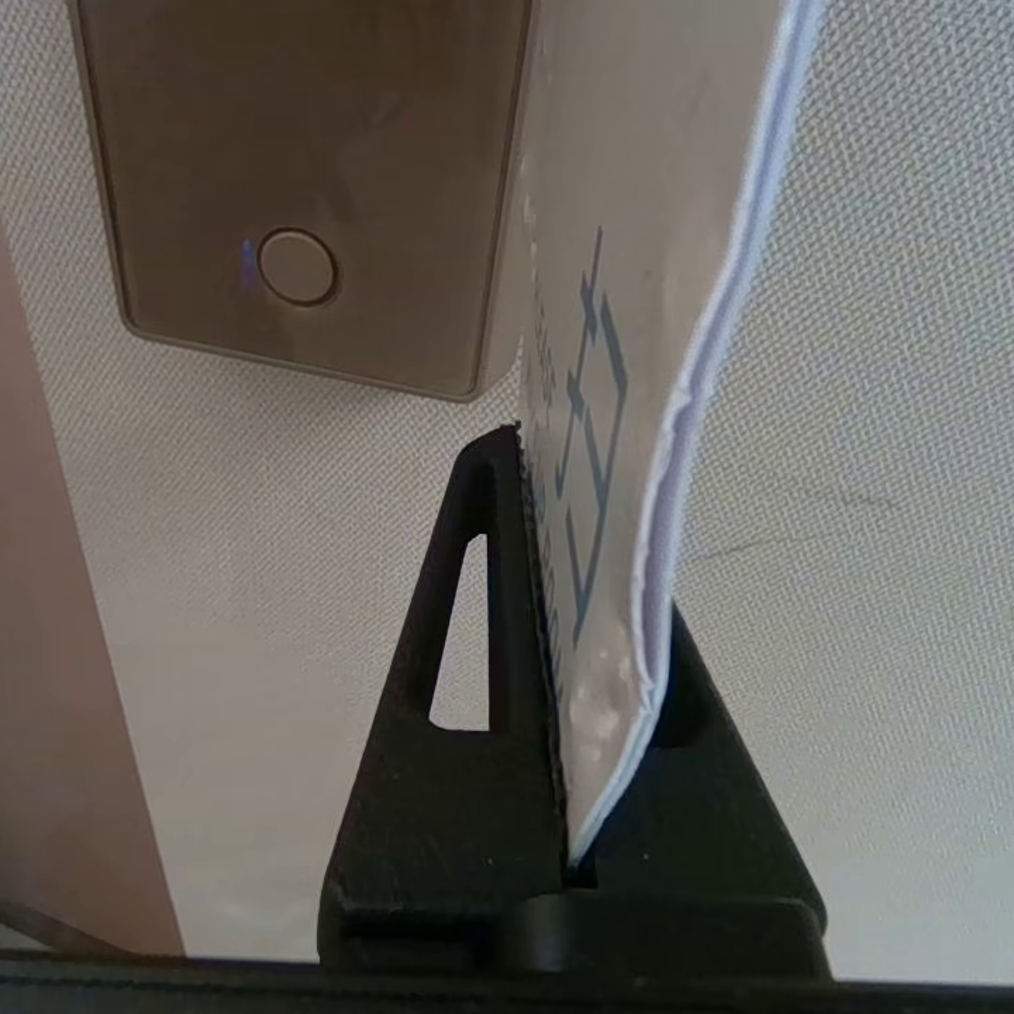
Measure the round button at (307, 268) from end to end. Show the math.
Physical span ~ 1.5 cm
Edge pixels: (259, 268), (337, 268)
Span in the image = 337 - 259 = 78 px
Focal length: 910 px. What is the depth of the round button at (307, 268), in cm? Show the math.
Depth = focal length * physical span / span in the image = 910 * 1.5 / 78 = 17.5 cm
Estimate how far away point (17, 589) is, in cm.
51.9
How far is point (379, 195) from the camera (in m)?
0.149
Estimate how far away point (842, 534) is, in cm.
19.1
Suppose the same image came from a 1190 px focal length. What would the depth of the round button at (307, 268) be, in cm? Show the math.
Depth = focal length * physical span / span in the image = 1190 * 1.5 / 78 = 22.9 cm
